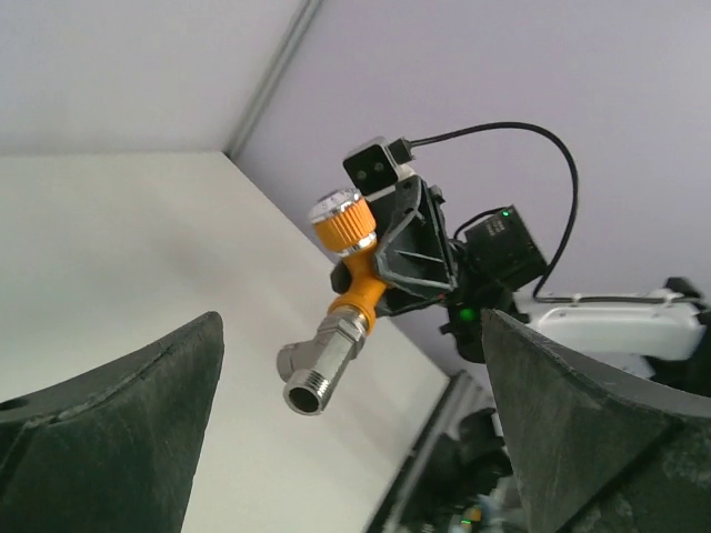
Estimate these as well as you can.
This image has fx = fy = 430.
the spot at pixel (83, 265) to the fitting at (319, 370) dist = 49.3cm
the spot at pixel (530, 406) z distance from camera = 10.9cm
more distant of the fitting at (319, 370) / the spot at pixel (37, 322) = the spot at pixel (37, 322)
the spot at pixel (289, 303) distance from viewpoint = 74.0cm
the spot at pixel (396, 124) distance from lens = 85.0cm
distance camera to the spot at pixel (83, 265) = 55.5cm
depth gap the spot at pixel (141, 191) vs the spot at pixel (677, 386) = 27.1cm
